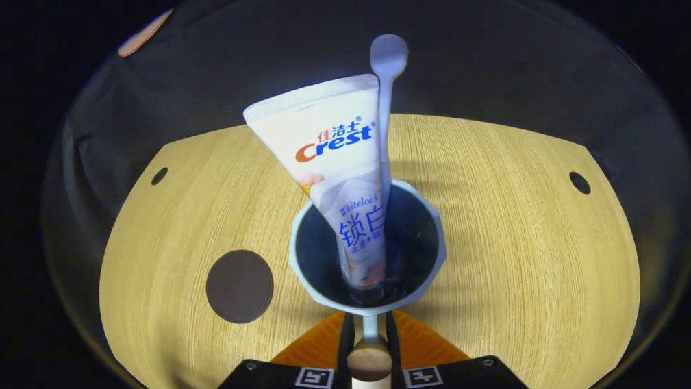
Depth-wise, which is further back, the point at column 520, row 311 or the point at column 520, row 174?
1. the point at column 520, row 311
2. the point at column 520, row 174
2

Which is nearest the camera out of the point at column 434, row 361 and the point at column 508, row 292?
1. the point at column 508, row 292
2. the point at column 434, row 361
2

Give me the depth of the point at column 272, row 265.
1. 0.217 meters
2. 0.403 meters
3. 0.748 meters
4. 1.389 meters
1

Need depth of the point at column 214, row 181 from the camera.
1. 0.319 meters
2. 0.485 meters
1

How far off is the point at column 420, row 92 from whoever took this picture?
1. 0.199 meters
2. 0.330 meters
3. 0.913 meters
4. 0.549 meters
2

